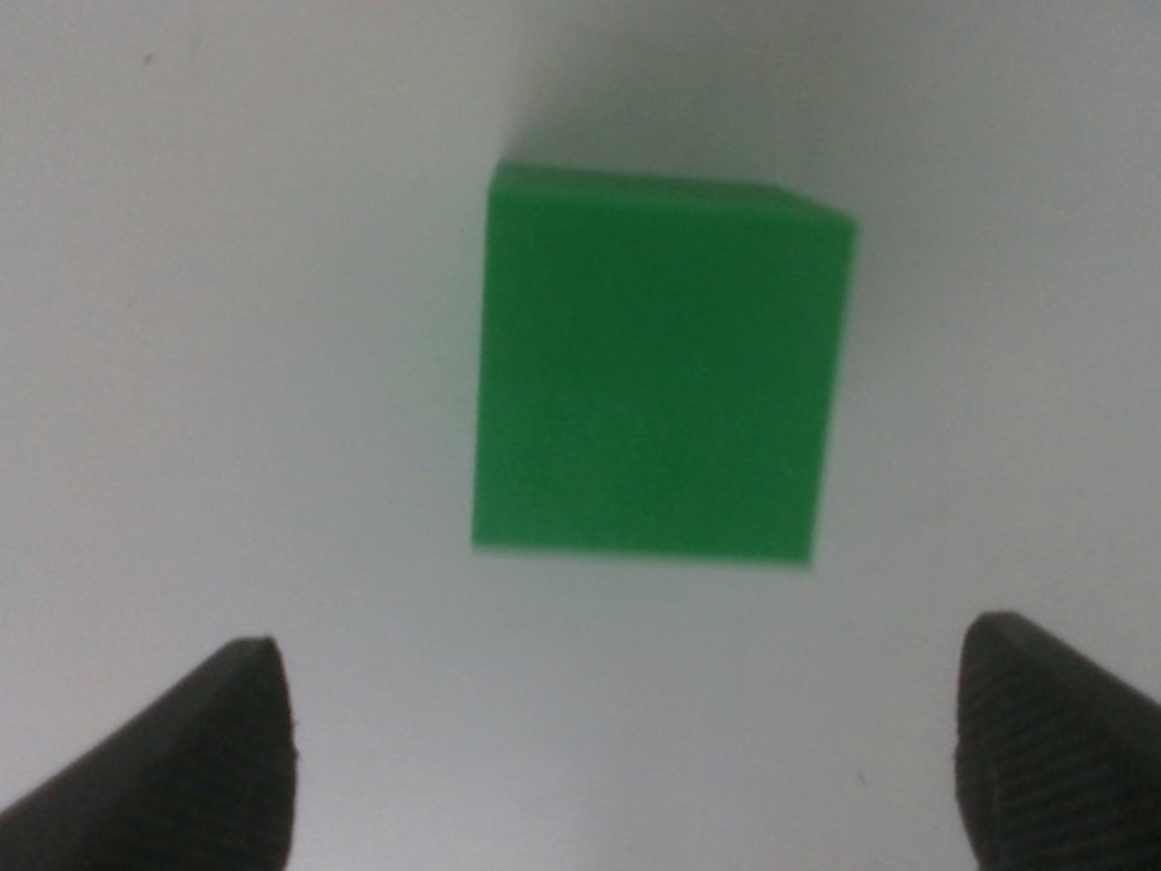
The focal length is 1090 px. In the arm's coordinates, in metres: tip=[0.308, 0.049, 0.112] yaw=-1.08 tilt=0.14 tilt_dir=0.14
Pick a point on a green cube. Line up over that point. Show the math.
Green cube: pixel (663, 279)
Going straight down, the gripper lands at: (621, 586)
Offset right in the picture ~ 0.007 m
Offset up in the picture ~ 0.042 m
Picture right, in the arm's axes = (cos(yaw), sin(yaw)) = (cos(-1.08), sin(-1.08)) = (0.471, -0.882)
Picture up, in the arm's axes = (-sin(yaw), cos(yaw)) = (0.882, 0.471)
Move = offset right * picture right + offset up * picture up = 0.007 * (0.471, -0.882) + 0.042 * (0.882, 0.471) = (0.040, 0.014) m
Target = tip + move = (0.308, 0.049) + (0.040, 0.014) = (0.348, 0.063) m
Distance to move = sqrt(0.040**2 + 0.014**2) = 0.042 m
Already lined up (within 0.02 m)? 0.042 >= 0.02, so no
